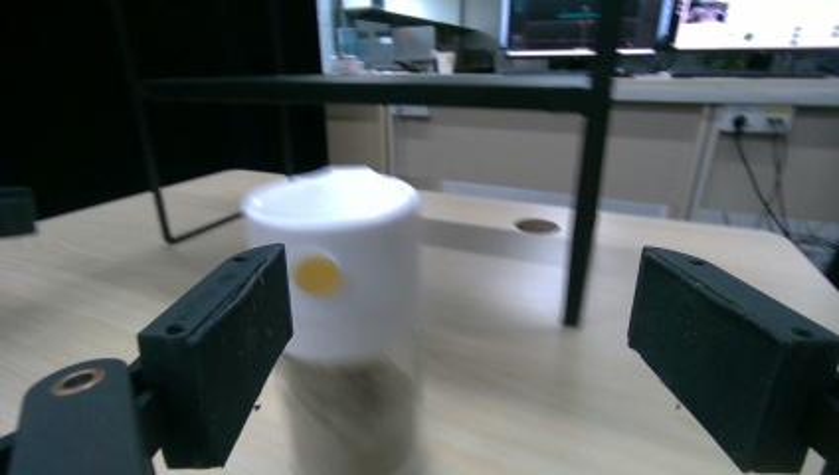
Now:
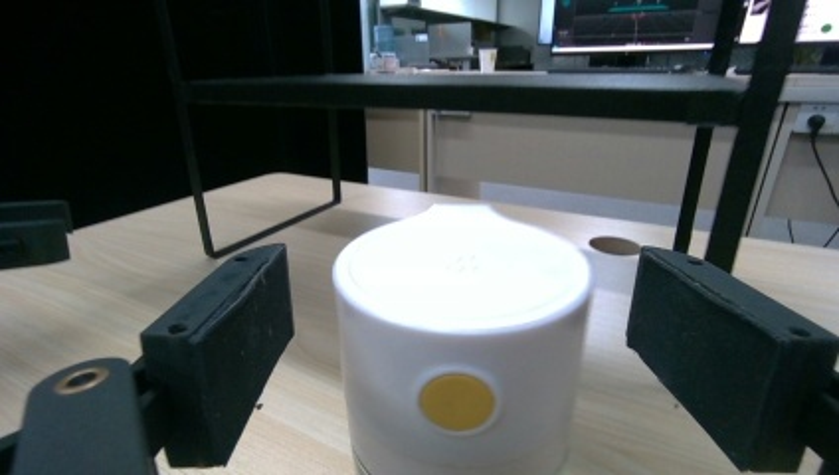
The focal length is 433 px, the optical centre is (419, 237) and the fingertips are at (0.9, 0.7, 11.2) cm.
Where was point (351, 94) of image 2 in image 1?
[295, 91]
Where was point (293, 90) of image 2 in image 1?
[247, 86]
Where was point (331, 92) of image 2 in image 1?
[277, 89]
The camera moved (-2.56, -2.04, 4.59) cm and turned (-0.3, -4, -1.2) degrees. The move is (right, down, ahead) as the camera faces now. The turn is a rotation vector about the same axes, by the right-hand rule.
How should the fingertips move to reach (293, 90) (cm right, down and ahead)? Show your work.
Same point in image 1: (247, 86)
Lens distortion: small, but there's too little parallax to triangulate reliably
Depth ≈ 29.3 cm
Right of the camera ≈ -8.5 cm
Down from the camera ≈ -10.1 cm
Offset = (right, down, depth) - fingertips = (-8.5, -10.1, 29.3) - (0.9, 0.7, 11.2) = (-9.4, -10.8, 18.1) cm
Would closing now pinch that exact spot? no
